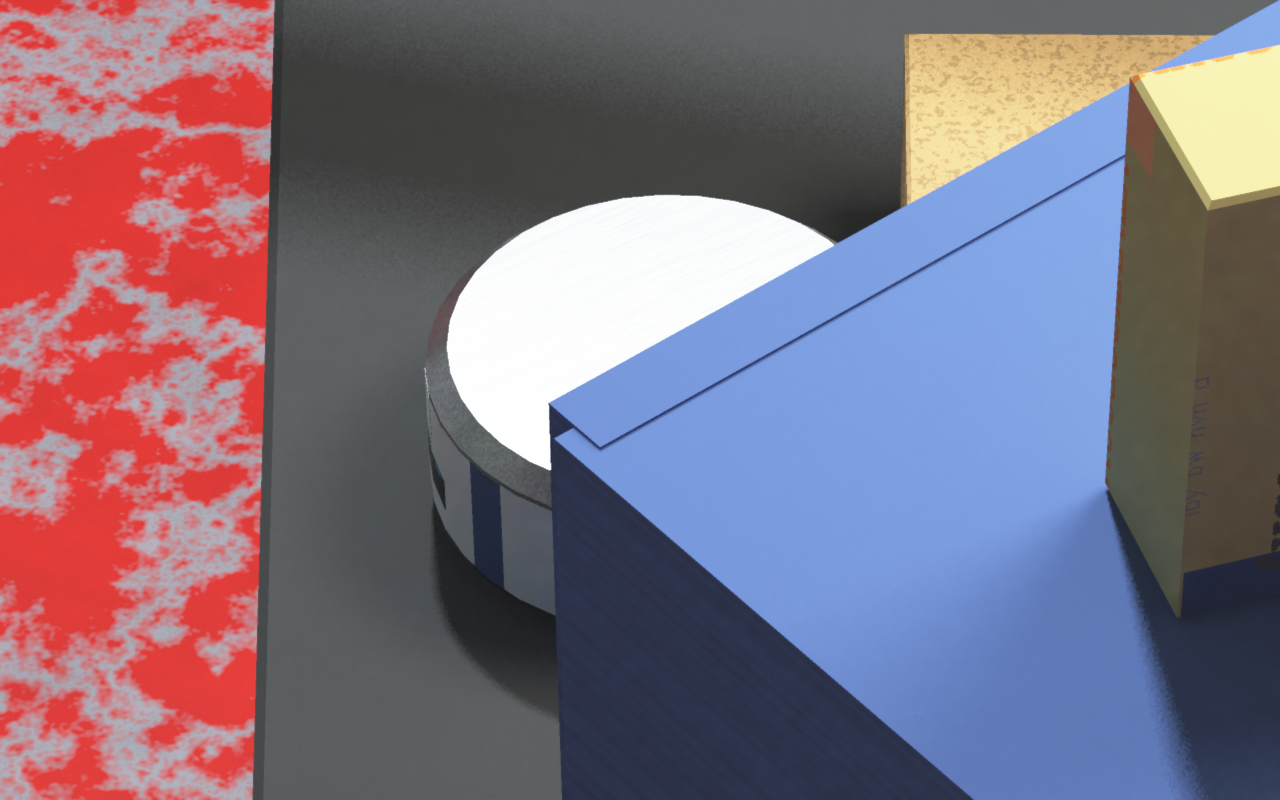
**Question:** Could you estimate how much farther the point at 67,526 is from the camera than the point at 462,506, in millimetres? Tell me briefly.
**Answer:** 1302 mm more distance.

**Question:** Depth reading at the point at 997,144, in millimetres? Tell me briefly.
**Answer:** Somewhere near 976 mm.

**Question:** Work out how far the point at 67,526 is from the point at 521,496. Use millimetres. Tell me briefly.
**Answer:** Looks like 1338 mm.

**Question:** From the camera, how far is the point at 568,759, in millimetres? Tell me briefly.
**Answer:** Around 791 mm.

